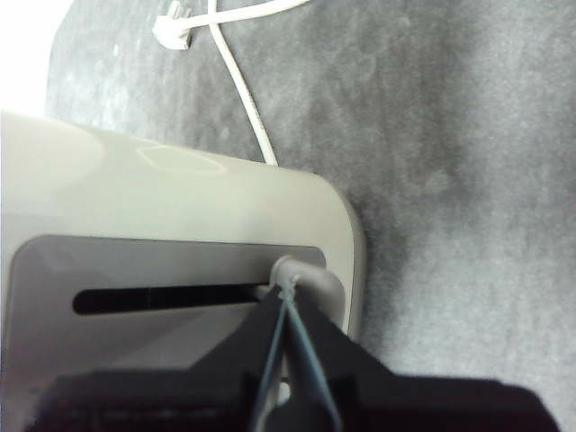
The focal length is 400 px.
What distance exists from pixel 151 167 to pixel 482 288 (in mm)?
136

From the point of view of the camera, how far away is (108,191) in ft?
0.381

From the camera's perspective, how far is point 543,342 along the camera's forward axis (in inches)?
5.90

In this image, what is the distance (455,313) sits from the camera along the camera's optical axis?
17.4 centimetres

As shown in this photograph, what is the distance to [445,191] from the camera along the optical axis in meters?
0.181

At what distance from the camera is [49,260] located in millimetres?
101

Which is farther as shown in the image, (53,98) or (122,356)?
(53,98)

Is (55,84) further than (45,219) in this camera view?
Yes

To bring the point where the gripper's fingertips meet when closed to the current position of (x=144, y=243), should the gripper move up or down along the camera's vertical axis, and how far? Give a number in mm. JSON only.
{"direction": "up", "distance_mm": 18}

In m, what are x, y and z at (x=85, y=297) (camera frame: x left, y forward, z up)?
(0.058, 0.112, -0.023)

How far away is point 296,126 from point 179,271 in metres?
0.156

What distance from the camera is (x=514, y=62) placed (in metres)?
0.164

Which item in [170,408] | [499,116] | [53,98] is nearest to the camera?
[170,408]

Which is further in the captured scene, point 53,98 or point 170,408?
point 53,98

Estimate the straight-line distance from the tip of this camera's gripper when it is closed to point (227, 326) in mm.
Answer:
26

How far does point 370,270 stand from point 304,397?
0.118 meters

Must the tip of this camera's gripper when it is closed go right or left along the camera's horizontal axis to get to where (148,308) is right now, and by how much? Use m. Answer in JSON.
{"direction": "left", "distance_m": 0.044}

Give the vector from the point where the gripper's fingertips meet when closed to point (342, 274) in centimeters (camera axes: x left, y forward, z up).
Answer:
(-2.1, 4.2, 0.0)

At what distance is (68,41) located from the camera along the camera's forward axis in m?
0.704

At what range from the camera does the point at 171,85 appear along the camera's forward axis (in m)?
0.396

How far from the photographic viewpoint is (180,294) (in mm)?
133

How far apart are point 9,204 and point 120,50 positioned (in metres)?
0.481

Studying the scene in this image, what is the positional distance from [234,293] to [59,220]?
6.3cm

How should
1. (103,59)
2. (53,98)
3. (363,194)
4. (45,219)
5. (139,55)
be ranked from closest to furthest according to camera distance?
(45,219), (363,194), (139,55), (103,59), (53,98)

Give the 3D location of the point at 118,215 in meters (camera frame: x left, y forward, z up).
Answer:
(0.049, 0.114, 0.000)

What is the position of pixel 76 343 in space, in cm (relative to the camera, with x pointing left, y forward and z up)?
(5.7, 10.6, -3.4)

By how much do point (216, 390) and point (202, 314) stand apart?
78mm
